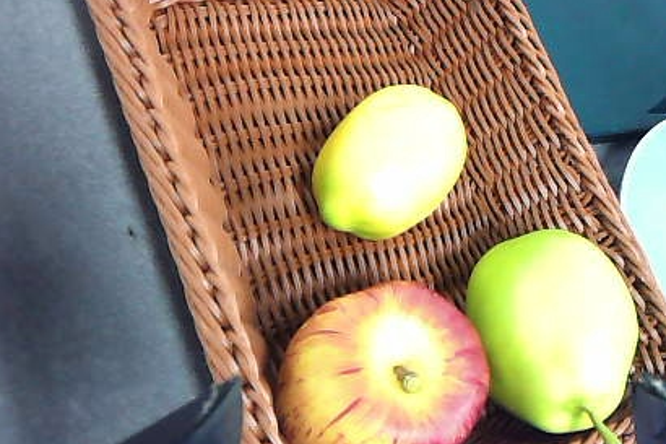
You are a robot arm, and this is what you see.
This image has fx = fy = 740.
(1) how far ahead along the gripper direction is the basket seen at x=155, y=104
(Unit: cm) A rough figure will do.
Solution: 15 centimeters.
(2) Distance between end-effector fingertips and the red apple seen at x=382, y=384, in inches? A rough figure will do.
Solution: 4 inches.
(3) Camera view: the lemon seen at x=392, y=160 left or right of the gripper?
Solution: Left.
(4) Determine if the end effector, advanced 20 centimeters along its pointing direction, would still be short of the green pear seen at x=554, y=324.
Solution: No.
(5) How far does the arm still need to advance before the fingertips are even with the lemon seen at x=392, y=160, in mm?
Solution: 177 millimeters.
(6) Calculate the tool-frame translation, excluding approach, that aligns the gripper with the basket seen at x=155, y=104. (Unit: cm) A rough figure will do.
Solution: 10 centimeters left, 3 centimeters up.
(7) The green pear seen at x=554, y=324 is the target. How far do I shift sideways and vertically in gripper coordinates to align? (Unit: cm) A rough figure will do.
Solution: 4 centimeters right, 5 centimeters down.
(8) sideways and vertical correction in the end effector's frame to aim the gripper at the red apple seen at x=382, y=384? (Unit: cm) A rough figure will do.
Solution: 2 centimeters left, 5 centimeters down.
